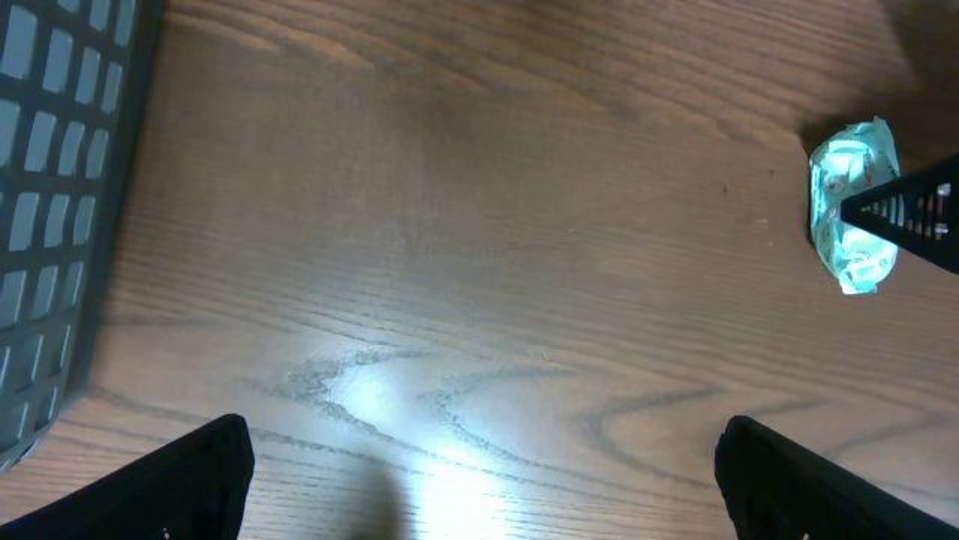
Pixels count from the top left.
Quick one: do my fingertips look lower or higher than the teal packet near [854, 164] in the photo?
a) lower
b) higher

a) lower

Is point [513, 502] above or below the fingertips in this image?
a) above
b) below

b) below

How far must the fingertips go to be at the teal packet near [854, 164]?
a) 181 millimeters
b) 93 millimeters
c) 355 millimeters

c) 355 millimeters

